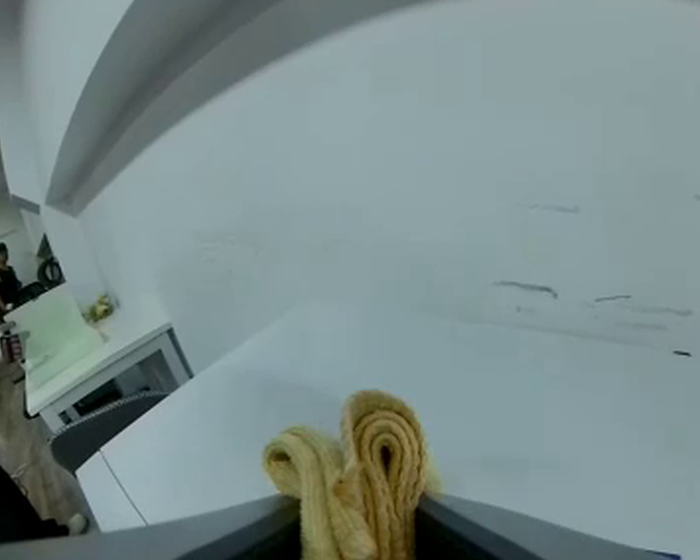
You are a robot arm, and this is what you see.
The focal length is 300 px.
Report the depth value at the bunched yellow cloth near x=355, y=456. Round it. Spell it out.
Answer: eight centimetres
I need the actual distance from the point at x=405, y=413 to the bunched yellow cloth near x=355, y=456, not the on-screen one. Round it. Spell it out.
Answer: two centimetres
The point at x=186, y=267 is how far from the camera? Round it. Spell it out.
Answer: eighty-three centimetres
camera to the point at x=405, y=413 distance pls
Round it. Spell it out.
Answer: nine centimetres
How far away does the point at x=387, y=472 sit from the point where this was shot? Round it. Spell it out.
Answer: eight centimetres
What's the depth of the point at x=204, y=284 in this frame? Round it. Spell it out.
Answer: eighty centimetres
